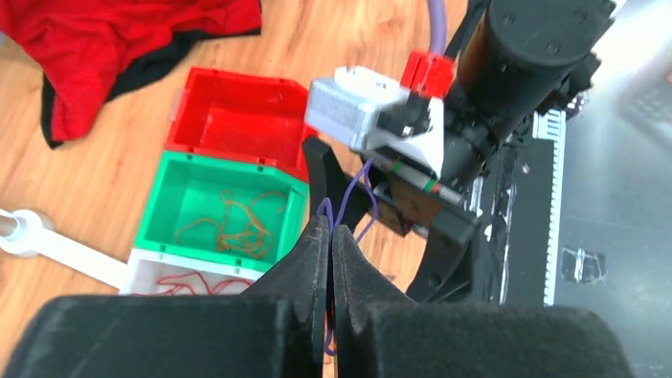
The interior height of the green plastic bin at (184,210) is 78 mm.
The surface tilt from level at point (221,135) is 1°.
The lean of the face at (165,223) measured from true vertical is 2°.
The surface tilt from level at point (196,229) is 3°.
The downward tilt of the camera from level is 74°.
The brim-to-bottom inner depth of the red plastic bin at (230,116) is 76 mm.
